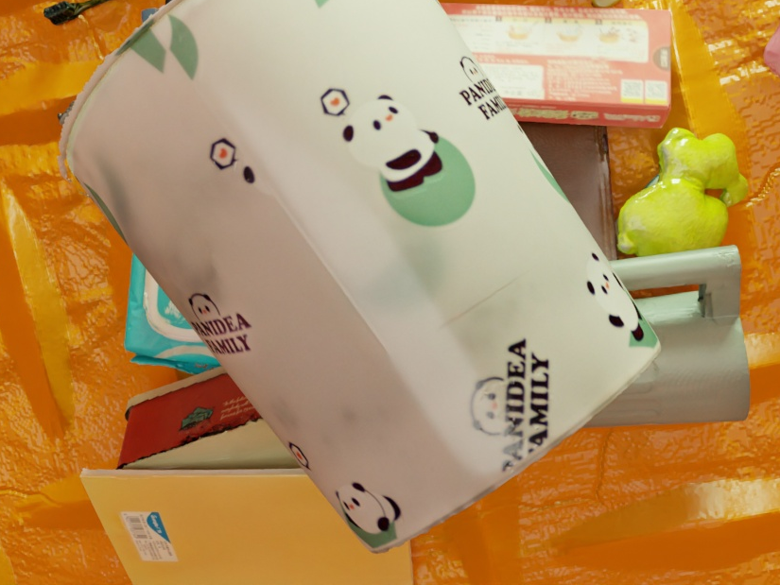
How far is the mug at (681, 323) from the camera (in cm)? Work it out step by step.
Opposite edges: (669, 253), (669, 424)
True span ~ 10.6 cm
Span in pixels = 424 - 253 = 171 px
Focal length ~ 870 px
Depth = focal length * true span / span in pixels = 870 * 10.6 / 171 = 53.9 cm
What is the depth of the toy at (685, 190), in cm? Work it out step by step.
Opposite edges: (630, 197), (746, 196)
True span ~ 7.4 cm
Span in pixels = sqrt((746 - 630)**2 + (197 - 196)**2) = 116 px
Depth = focal length * true span / span in pixels = 870 * 7.4 / 116 = 55.5 cm
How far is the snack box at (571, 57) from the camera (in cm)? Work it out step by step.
Opposite edges: (445, 11), (672, 18)
True span ~ 14.7 cm
Span in pixels = sqrt((672 - 445)**2 + (18 - 11)**2) = 227 px
Depth = focal length * true span / span in pixels = 870 * 14.7 / 227 = 56.3 cm
